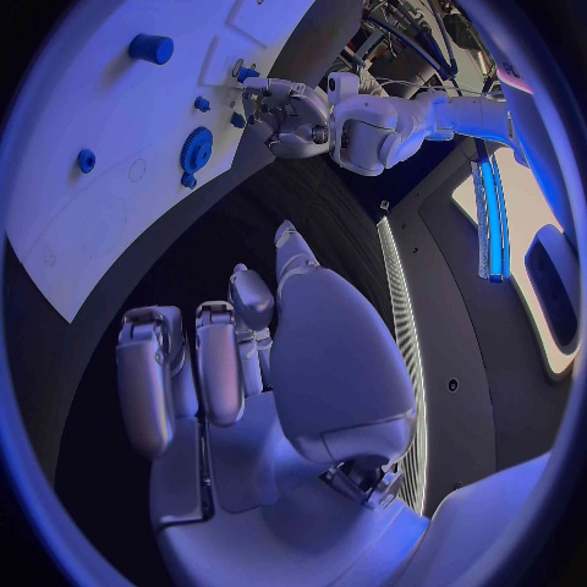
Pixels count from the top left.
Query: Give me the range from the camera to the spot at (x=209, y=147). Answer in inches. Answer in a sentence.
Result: The estimated depth of the spot at (x=209, y=147) from the camera is 7.6 inches.
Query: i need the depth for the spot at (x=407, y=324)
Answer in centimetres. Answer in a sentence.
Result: Along the camera's viewing axis, the spot at (x=407, y=324) is 133.4 centimetres out.
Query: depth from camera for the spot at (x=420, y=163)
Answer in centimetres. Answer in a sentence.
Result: Seen from the camera, the spot at (x=420, y=163) lies at a depth of 198.8 centimetres.
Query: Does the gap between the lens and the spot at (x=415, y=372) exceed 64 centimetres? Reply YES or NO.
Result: YES
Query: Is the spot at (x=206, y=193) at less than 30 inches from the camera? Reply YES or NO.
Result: YES
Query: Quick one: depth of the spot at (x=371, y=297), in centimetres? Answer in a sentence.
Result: The camera is separated from the spot at (x=371, y=297) by 122.4 centimetres.
